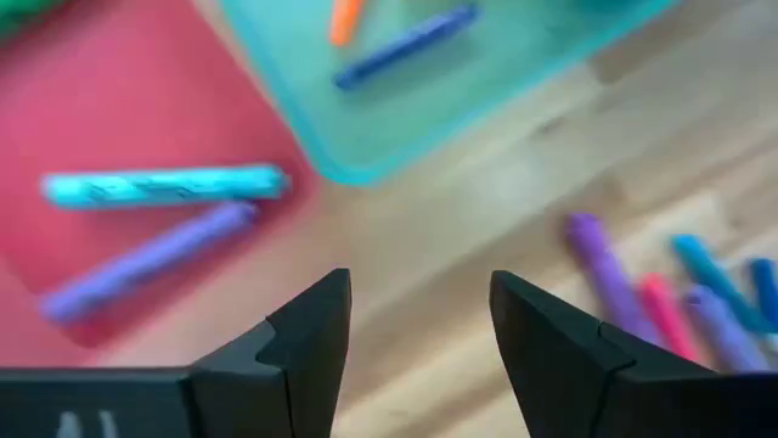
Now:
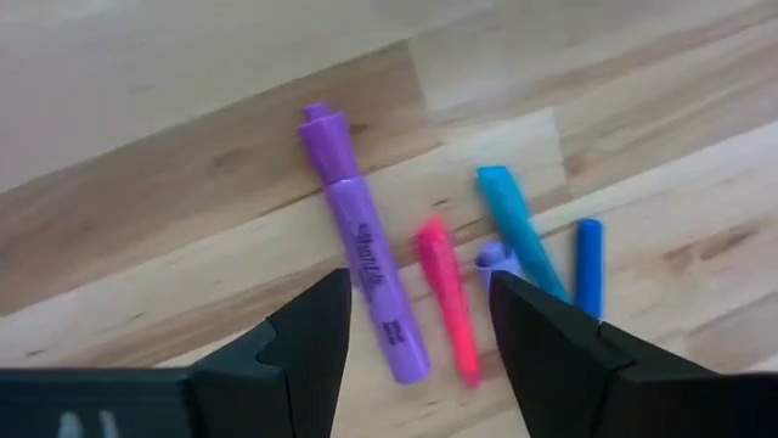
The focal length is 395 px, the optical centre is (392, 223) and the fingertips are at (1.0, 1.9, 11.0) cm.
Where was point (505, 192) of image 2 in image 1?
[694, 250]
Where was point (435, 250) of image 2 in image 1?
[660, 296]
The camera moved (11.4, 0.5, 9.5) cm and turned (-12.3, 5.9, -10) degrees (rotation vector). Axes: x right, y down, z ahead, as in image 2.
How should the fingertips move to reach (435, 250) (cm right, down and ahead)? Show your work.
In image 1: (660, 296)
Lens distortion: small
Without the rotation = (660, 296) rotated by (12.3, -5.9, 10) degrees = (590, 247)
Disparity in x = 590 − 435 = 155 px
Pixels from centre = 590 − 392 = 198 px
Depth = (focal length × move right − pixels from centre × move ahead) ÷ disparity = (395 × 11.4 − 198 × 9.5) ÷ 155 = (4503 − 1881) ÷ 155 = 2622 ÷ 155 = 16.9 cm
Right of the camera = (x − centre x) × depth ÷ focal length = (435 − 392) × 16.9 ÷ 395 = 1.8 cm
Down from the camera = (y − centre y) × depth ÷ focal length = (250 − 223) × 16.9 ÷ 395 = 1.2 cm
Offset = (right, down, depth) − fingertips = (1.8, 1.2, 16.9) − (1.0, 1.9, 11.0) = (0.8, -0.7, 5.9) cm
If I closed now, would that point be between the fingertips? no
